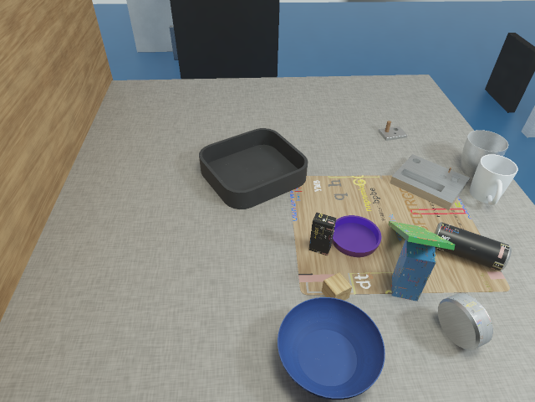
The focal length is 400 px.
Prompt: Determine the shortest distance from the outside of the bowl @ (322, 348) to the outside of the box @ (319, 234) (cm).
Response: ~13.1cm

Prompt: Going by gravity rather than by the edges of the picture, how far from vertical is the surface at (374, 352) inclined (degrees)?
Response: ~38°

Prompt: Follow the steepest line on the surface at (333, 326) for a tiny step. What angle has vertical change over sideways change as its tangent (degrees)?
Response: ~36°

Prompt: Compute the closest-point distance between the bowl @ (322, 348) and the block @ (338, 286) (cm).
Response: ~2.0cm

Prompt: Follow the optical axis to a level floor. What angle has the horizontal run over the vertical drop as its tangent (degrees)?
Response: ~47°

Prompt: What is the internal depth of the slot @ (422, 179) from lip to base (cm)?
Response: ~1.5cm

